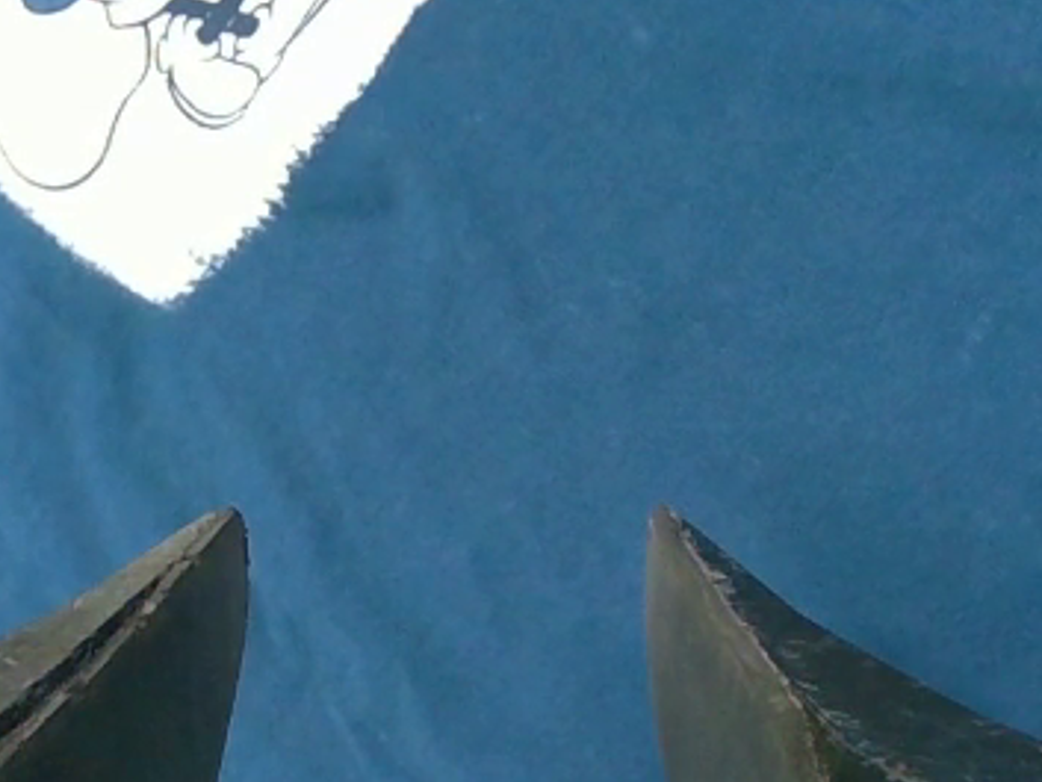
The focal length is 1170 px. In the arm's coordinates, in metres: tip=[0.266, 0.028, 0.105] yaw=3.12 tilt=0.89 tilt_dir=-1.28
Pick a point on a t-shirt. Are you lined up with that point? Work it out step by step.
T-shirt: pixel (441, 137)
Spot straight below the gripper: (622, 471)
Offset right in the picture ≈ -0.040 m
Offset up in the picture ≈ 0.070 m
Picture right, in the arm's axes = (cos(yaw), sin(yaw)) = (cos(3.12), sin(3.12)) = (-1.000, 0.022)
Picture up, in the arm's axes = (-sin(yaw), cos(yaw)) = (-0.022, -1.000)
Move = offset right × picture right + offset up × picture up = -0.040 × (-1.000, 0.022) + 0.070 × (-0.022, -1.000) = (0.038, -0.071) m
Target = tip + move = (0.266, 0.028) + (0.038, -0.071) = (0.304, -0.043) m
Distance to move = √(0.038² + (-0.071)²) = 0.081 m
Lined up (within 0.02 m)? 0.081 ≥ 0.02, so no
